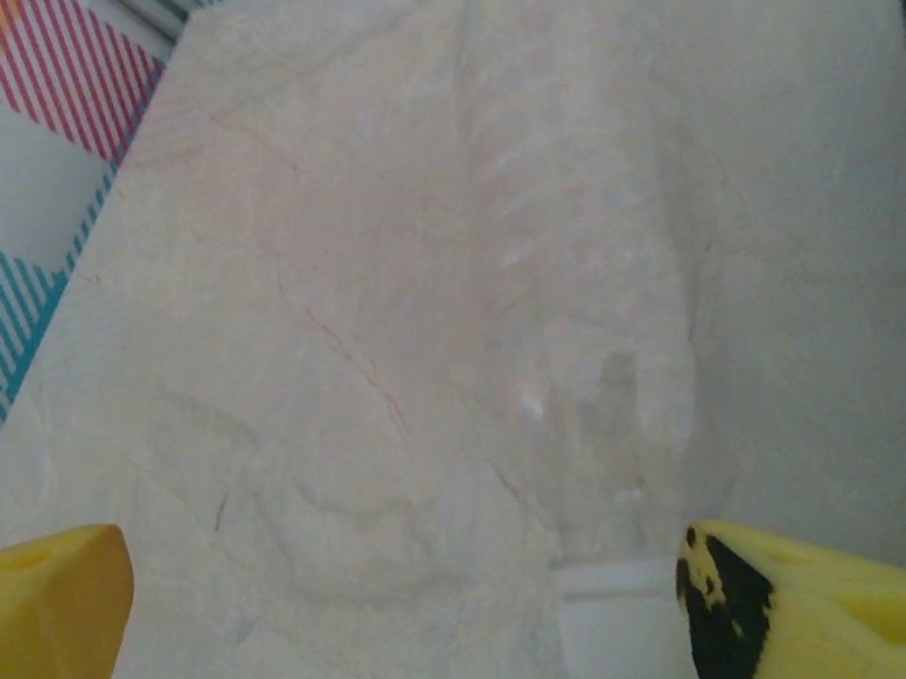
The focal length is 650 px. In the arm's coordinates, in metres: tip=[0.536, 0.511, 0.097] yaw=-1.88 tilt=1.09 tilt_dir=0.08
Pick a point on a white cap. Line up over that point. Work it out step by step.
White cap: at (611, 637)
Where the gripper would land: (592, 595)
Offset right in the picture ~ 0.017 m
Offset up in the picture ~ -0.010 m
Picture right, in the arm's axes = (cos(yaw), sin(yaw)) = (cos(-1.88), sin(-1.88)) = (-0.304, -0.953)
Picture up, in the arm's axes = (-sin(yaw), cos(yaw)) = (0.953, -0.304)
Move = offset right * picture right + offset up * picture up = 0.017 * (-0.304, -0.953) + (-0.010) * (0.953, -0.304) = (-0.015, -0.013) m
Goal = tip + move = (0.536, 0.511) + (-0.015, -0.013) = (0.521, 0.498) m
Distance to move = sqrt((-0.015)**2 + (-0.013)**2) = 0.01985 m
Lined up already (within 0.02 m)? 0.01985 < 0.02, so yes
